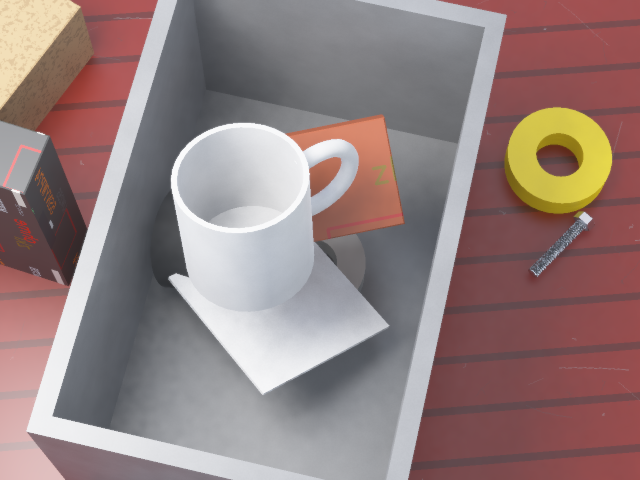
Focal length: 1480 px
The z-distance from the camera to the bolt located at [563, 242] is 986 mm.
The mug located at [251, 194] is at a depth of 862 mm.
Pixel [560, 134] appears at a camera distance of 1004 mm.
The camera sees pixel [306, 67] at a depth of 962 mm.
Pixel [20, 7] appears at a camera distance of 977 mm.
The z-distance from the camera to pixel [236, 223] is 864 mm.
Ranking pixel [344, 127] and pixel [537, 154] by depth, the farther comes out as pixel [537, 154].
